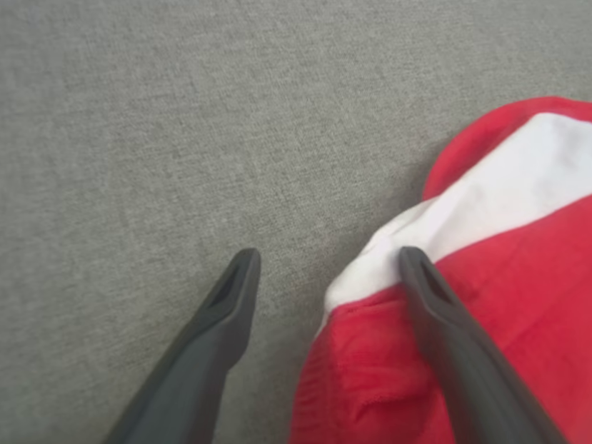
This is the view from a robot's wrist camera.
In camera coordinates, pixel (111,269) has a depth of 11.5 cm.
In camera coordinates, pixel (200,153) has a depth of 13.5 cm.
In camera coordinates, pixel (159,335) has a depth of 11.1 cm.
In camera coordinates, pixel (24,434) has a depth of 9.7 cm.
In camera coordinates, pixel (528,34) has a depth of 21.4 cm.
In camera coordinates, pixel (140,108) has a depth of 13.7 cm.
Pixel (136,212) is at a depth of 12.3 cm.
